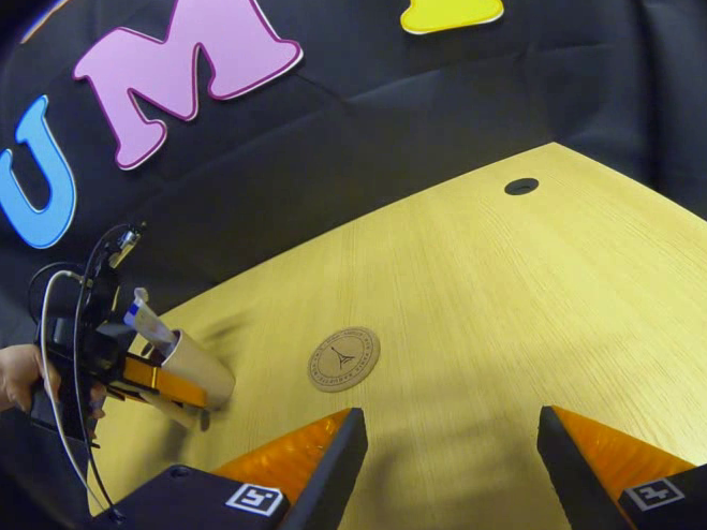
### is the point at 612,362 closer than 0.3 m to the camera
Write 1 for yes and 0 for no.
1

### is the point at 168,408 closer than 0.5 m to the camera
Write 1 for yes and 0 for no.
1

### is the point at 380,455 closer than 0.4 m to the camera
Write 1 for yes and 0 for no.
1

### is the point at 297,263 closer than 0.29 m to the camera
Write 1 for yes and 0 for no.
0

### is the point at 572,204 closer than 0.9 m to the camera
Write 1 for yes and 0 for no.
1

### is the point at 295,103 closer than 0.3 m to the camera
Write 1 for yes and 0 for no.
0

